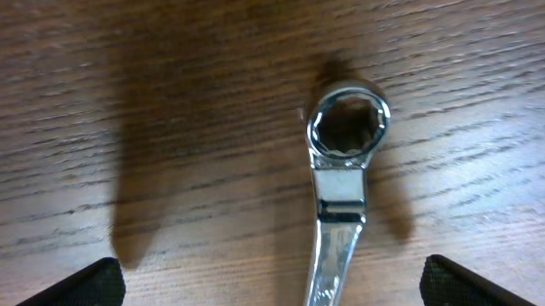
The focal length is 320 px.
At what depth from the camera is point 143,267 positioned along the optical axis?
10.3cm

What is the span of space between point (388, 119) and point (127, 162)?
6.7cm

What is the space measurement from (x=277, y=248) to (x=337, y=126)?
4.6 centimetres

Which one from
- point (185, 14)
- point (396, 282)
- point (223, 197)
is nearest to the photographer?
point (185, 14)

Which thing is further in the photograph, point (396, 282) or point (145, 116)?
point (396, 282)

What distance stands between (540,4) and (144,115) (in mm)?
93

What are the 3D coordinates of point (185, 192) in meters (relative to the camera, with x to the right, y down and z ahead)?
(-0.024, 0.011, 0.089)

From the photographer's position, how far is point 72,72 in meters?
0.073

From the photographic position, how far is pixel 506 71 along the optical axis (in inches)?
2.95

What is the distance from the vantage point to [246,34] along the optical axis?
0.069 m

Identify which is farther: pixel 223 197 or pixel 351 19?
pixel 223 197

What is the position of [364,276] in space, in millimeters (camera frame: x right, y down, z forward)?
(32, 43, 108)

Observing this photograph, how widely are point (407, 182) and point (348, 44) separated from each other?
43 millimetres

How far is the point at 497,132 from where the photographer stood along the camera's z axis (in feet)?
0.270

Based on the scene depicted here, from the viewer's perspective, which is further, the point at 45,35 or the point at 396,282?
the point at 396,282

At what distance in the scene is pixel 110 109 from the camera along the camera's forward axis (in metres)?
0.077

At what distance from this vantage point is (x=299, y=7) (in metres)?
0.067

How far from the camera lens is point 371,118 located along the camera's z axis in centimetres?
7.6

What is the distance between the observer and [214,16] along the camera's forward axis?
6.7 cm

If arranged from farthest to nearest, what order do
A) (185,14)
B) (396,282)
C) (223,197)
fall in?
(396,282) → (223,197) → (185,14)

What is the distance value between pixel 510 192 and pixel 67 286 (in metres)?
0.121

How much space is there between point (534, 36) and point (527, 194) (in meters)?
0.047

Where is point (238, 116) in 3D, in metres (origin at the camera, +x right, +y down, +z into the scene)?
(-0.008, -0.009, 0.078)
